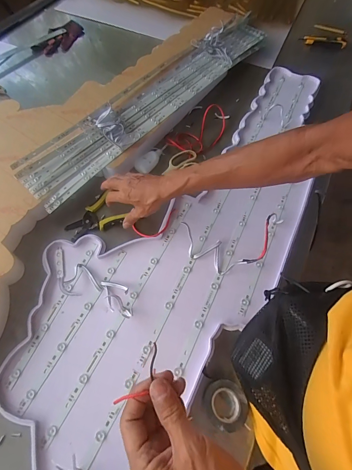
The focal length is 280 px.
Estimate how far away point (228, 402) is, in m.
0.421
